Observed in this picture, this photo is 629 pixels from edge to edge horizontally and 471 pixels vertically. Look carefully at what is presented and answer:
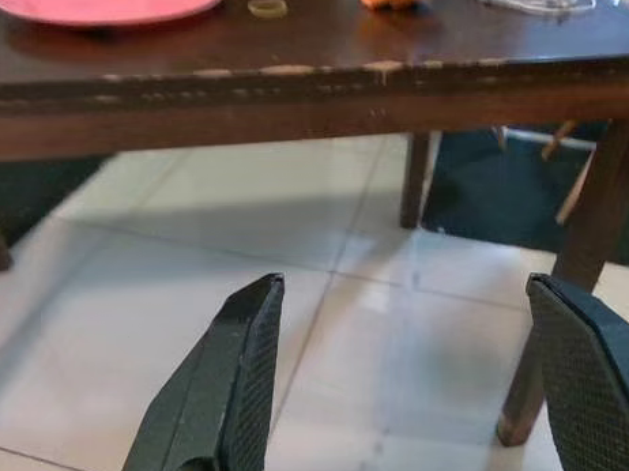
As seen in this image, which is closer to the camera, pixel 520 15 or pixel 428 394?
pixel 520 15

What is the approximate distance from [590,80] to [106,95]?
1.373 ft

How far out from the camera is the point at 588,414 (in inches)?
3.20

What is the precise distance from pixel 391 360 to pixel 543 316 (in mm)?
958

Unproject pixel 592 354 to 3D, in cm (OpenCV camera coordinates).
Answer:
(4.2, 1.8, 8.1)

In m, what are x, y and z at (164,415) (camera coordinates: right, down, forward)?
(-0.020, 0.024, 0.075)

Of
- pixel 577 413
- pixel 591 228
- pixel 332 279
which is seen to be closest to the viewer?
pixel 577 413

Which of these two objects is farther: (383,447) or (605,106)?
(383,447)

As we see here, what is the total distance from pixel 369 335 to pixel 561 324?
1004 millimetres

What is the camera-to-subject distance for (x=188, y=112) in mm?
441

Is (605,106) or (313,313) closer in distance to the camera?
(605,106)

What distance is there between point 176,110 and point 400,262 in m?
0.874

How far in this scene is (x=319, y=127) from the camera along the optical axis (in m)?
0.470

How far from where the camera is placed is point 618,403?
73 mm

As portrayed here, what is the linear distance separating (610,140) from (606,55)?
0.386ft

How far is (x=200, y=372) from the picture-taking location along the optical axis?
8.0 centimetres

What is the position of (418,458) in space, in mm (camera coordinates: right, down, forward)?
(166, 353, 875)

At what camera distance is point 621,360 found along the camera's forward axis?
79mm

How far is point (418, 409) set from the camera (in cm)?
94.2

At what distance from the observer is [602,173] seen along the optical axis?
0.582 m

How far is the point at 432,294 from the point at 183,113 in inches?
32.62

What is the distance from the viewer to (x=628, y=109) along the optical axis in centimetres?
52.3

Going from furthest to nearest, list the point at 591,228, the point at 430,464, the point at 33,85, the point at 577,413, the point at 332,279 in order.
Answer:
the point at 332,279
the point at 430,464
the point at 591,228
the point at 33,85
the point at 577,413
